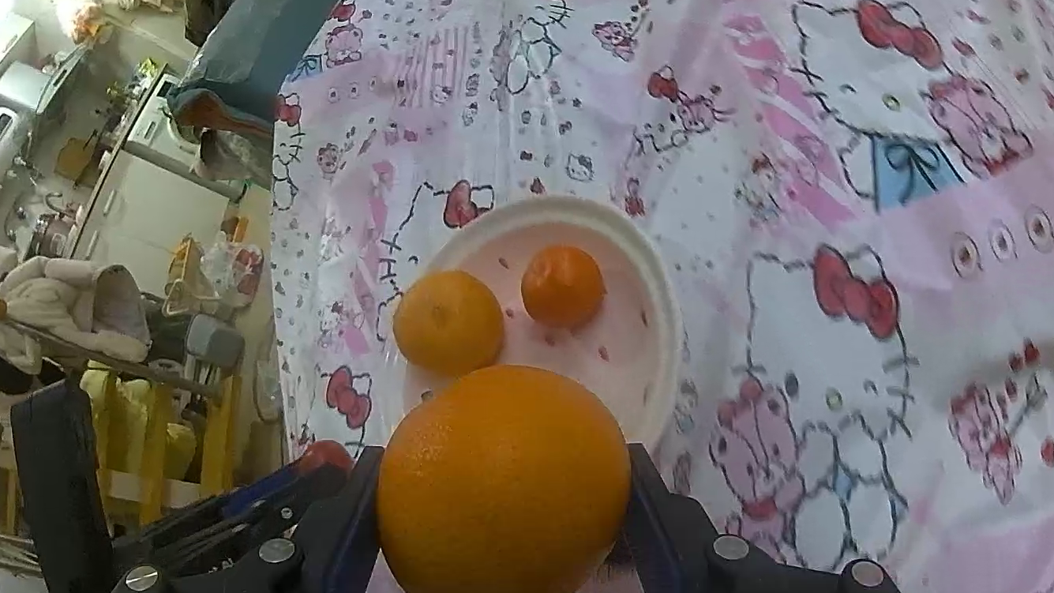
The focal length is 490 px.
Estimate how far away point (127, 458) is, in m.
1.321
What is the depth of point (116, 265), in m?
1.093
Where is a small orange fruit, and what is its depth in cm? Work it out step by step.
Location: (564, 289)
Endpoints: (548, 325), (578, 248)
Apparent span = √((578 - 548)² + (325 - 248)²) = 83 px
Real span ≈ 4.3 cm
Distance = focal length × real span / apparent span = 490 × 4.3 / 83 = 25.4 cm
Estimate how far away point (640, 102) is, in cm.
27.3
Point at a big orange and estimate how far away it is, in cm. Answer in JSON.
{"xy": [503, 482], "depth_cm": 9.0}
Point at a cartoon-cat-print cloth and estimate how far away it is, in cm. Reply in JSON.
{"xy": [849, 54], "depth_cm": 17.8}
